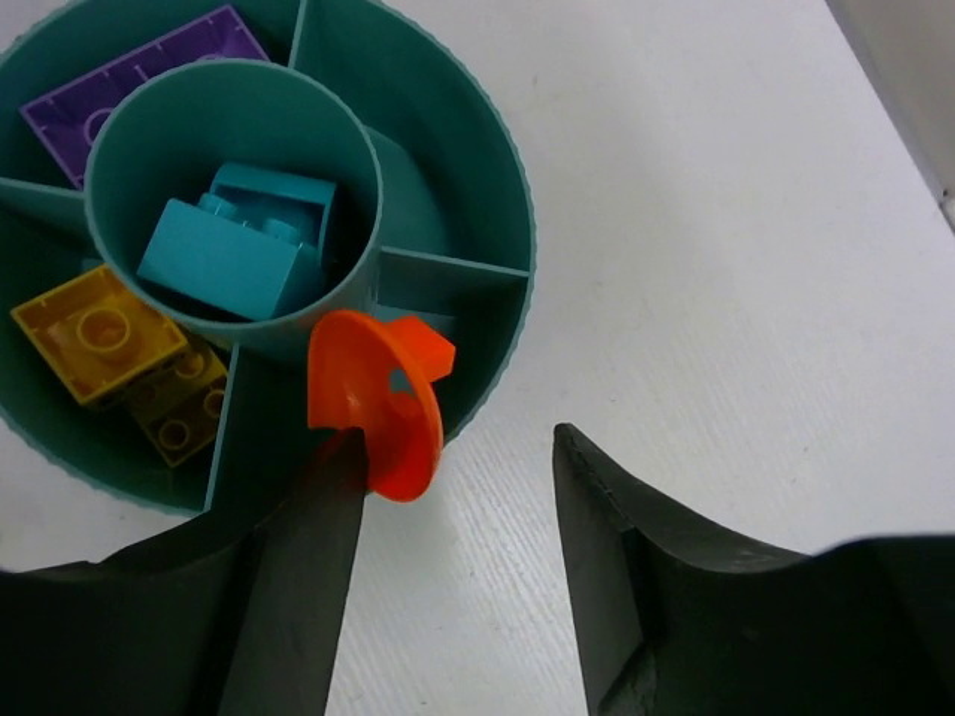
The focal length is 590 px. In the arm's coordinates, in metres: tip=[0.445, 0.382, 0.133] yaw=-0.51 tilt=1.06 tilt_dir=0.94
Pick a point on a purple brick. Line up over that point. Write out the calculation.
Purple brick: pixel (67, 118)
Going straight down, the gripper lands at: (455, 440)
Error right in the picture ≈ -0.106 m
Error up in the picture ≈ 0.086 m
Picture right, in the arm's axes = (cos(yaw), sin(yaw)) = (cos(-0.51), sin(-0.51)) = (0.873, -0.488)
Picture up, in the arm's axes = (-sin(yaw), cos(yaw)) = (0.488, 0.873)
Move = error right × picture right + error up × picture up = -0.106 × (0.873, -0.488) + 0.086 × (0.488, 0.873) = (-0.051, 0.127) m
Target = tip + move = (0.445, 0.382) + (-0.051, 0.127) = (0.394, 0.509) m
Distance to move = √((-0.051)² + 0.127²) = 0.137 m
Lined up before the move (within 0.02 m)? 0.137 ≥ 0.02, so no
